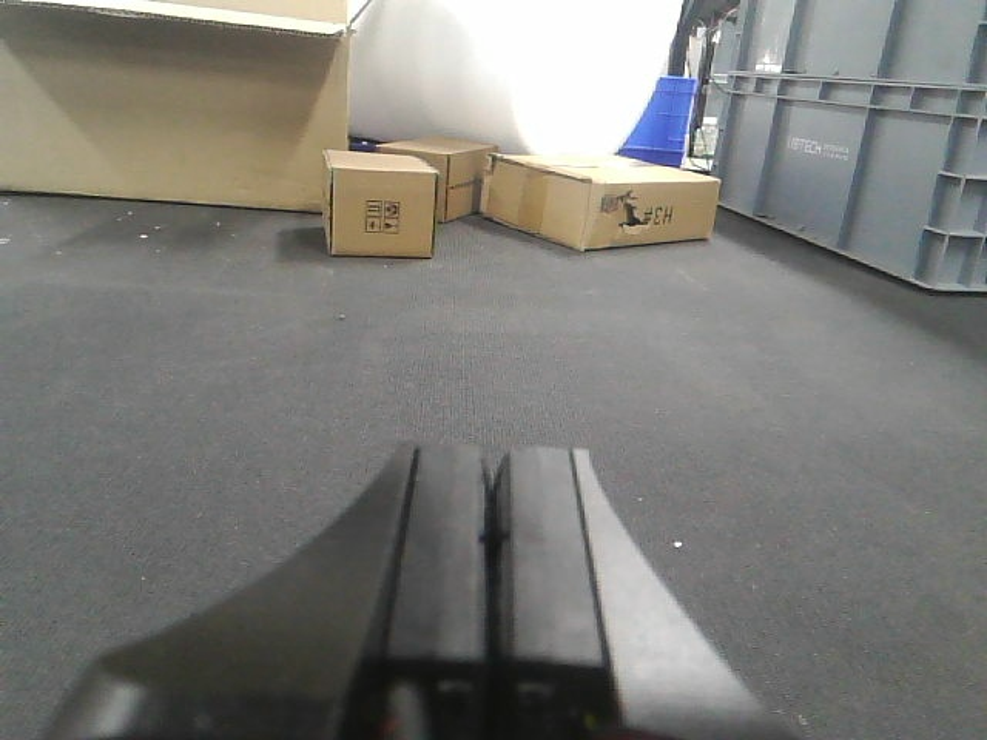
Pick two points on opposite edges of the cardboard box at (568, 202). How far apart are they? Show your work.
True span ≈ 31.1 cm
Edge pixels: (483, 201), (716, 205)
Span in pixels = sqrt((716 - 483)^2 + (205 - 201)^2) = 233 px
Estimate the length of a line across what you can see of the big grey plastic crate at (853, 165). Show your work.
True span ≈ 21.6 cm
Edge pixels: (848, 255), (858, 80)
Span in pixels = sqrt((858 - 848)^2 + (255 - 80)^2) = 175 px
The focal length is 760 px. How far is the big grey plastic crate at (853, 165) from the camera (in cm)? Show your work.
Depth = focal length * true span / span in pixels = 760 * 21.6 / 175 = 93.8 cm
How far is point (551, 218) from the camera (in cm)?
95.3
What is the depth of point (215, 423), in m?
0.443
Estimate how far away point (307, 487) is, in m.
0.387
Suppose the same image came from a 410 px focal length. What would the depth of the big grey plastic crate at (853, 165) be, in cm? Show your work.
Depth = focal length * true span / span in pixels = 410 * 21.6 / 175 = 50.6 cm
